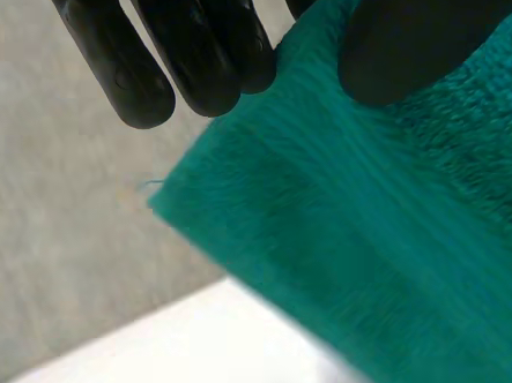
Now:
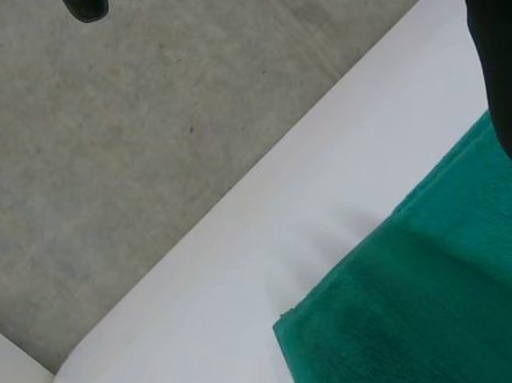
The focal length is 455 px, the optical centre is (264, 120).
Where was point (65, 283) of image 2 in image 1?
[28, 309]
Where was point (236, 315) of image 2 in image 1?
out of view
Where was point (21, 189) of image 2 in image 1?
[28, 198]
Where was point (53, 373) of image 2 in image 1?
out of view
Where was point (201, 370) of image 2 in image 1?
out of view
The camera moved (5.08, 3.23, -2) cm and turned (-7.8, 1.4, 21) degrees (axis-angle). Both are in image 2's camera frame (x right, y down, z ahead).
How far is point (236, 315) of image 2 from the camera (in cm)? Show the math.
Same point in image 1: out of view, so can't triangulate
Depth by eye ≈ 39.0 cm
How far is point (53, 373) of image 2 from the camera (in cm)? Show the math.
Same point in image 1: out of view, so can't triangulate
Depth by eye ≈ 59.9 cm
